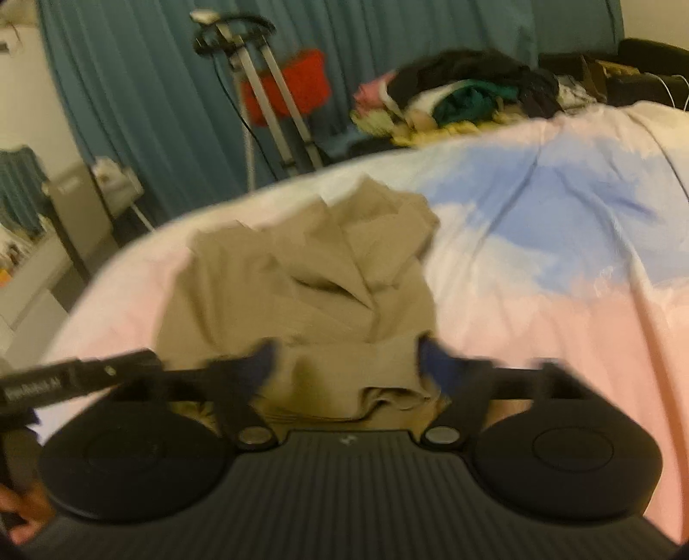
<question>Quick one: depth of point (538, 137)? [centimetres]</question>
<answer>I'd estimate 32.3 centimetres.</answer>
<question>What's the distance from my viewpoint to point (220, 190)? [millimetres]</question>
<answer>About 1598 millimetres from the camera.</answer>
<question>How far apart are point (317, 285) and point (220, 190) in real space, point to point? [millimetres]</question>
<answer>They're about 1605 millimetres apart.</answer>
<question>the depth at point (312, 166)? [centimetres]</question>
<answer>Estimated at 116.2 centimetres.</answer>
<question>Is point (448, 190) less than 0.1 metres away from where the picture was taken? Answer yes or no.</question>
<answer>No.</answer>
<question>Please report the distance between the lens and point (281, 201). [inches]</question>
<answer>Around 17.2 inches.</answer>
